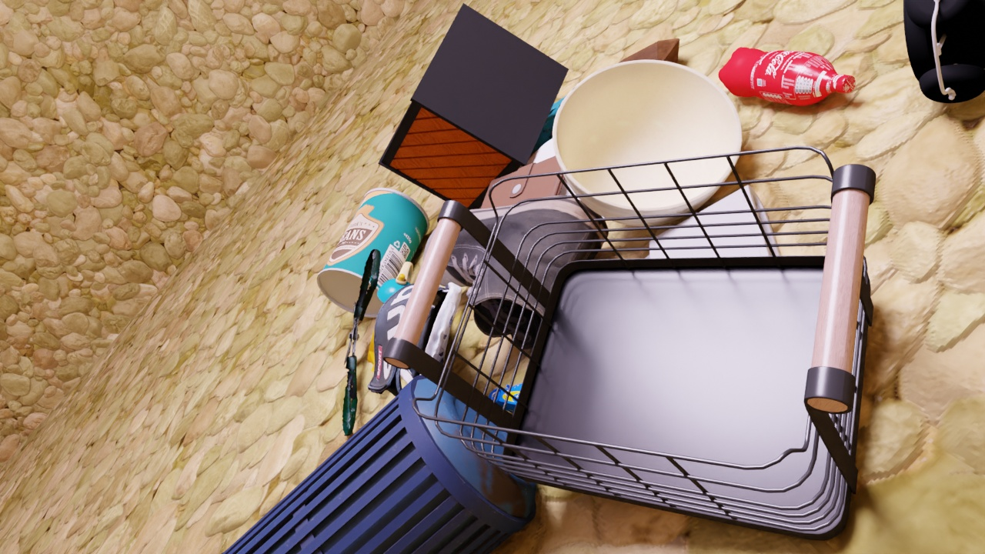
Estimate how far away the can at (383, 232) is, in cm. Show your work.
Edges: (406, 194), (340, 307)
Real span parallel to the image plane ≈ 17.5 cm
Span in pixels = √((406 − 340)² + (307 − 194)²) = 131 px
Focal length ≈ 710 px
Depth = focal length × real span ÷ span in pixels = 710 × 17.5 ÷ 131 = 94.8 cm
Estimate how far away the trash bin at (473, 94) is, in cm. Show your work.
Edges: (521, 39), (436, 195)
Real span parallel to the image plane ≈ 21.4 cm
Span in pixels = √((521 − 436)² + (195 − 39)²) = 178 px
Depth = focal length × real span ÷ span in pixels = 710 × 21.4 ÷ 178 = 85.4 cm
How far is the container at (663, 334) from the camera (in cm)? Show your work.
Edges: (387, 346), (865, 346)
Real span parallel to the image plane ≈ 26.5 cm
Span in pixels = 865 − 387 = 478 px
Depth = focal length × real span ÷ span in pixels = 710 × 26.5 ÷ 478 = 39.4 cm
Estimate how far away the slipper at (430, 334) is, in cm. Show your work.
Edges: (413, 284), (381, 393)
Real span parallel to the image plane ≈ 10.4 cm
Span in pixels = √((413 − 381)² + (393 − 284)²) = 114 px
Depth = focal length × real span ÷ span in pixels = 710 × 10.4 ÷ 114 = 64.8 cm
